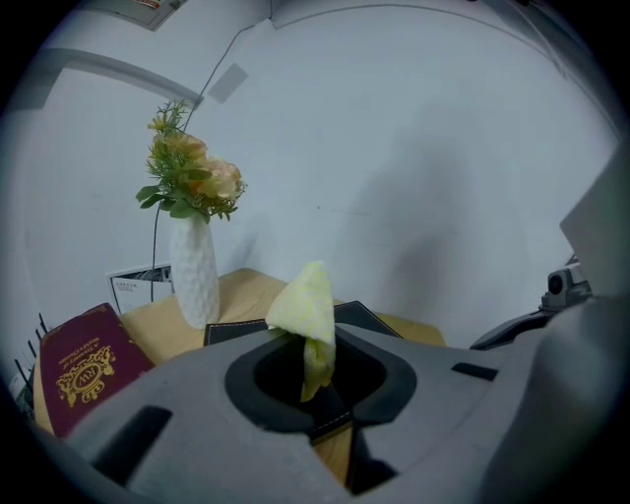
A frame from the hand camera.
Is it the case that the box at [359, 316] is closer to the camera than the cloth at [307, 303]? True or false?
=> False.
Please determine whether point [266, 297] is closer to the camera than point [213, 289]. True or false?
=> False.
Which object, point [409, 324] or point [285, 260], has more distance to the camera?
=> Point [285, 260].
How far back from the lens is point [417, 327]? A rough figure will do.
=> 30 cm.
